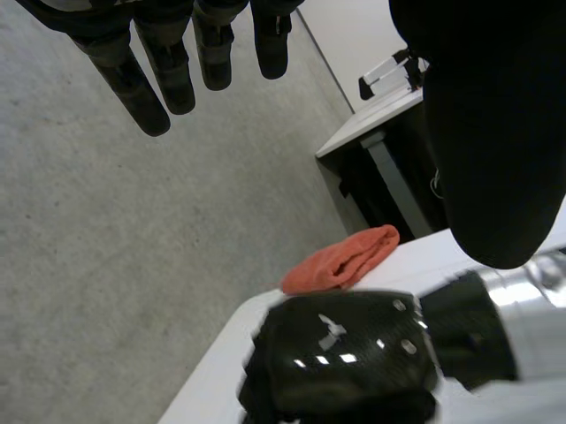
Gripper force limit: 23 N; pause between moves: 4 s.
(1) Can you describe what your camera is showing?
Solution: A tilted view shows dark robotic fingers at the top, a folded reddish-orange cloth on a white surface, a blurry shiny black and silver object in front, and a grey floor beyond.
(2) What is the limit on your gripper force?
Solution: 23 N
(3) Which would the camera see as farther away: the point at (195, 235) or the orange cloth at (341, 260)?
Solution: the point at (195, 235)
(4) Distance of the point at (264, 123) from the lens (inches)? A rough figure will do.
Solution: ~57 inches
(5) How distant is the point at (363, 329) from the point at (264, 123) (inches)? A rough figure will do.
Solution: ~52 inches
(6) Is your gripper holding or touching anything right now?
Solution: Nothing that I can see
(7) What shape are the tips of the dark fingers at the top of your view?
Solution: Rounded
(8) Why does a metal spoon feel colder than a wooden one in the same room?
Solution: Metal conducts heat away from your skin faster than wood does.
